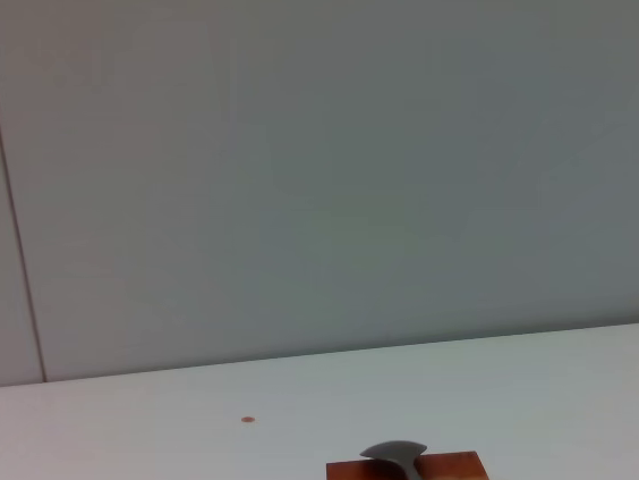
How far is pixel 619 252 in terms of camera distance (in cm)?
44.4

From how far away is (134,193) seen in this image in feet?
1.375

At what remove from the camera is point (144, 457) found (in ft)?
1.095

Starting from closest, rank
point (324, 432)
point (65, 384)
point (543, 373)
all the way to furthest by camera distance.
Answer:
point (324, 432)
point (543, 373)
point (65, 384)

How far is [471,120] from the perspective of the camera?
16.43 inches

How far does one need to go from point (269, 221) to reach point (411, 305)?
0.107 meters

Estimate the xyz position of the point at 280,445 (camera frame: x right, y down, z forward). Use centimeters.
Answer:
(-1.9, 9.9, 33.3)

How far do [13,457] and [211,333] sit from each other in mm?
136

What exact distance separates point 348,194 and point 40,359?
0.726ft

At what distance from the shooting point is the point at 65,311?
0.436 m

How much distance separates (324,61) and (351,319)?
0.162 m

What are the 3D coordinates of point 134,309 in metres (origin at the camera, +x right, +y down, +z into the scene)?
(-0.117, 0.044, 0.437)

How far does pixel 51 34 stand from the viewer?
39.4 centimetres

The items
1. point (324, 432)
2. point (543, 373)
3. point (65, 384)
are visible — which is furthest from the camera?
point (65, 384)

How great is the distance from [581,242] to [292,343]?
0.641 ft

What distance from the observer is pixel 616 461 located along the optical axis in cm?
29.3

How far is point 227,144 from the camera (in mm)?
414

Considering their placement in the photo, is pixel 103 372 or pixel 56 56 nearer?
pixel 56 56

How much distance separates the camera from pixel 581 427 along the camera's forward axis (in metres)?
0.323

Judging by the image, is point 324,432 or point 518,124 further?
point 518,124

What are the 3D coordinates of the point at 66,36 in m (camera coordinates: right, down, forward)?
(-0.143, -0.115, 0.394)

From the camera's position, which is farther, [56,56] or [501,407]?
[56,56]

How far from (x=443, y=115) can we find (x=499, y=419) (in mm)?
181
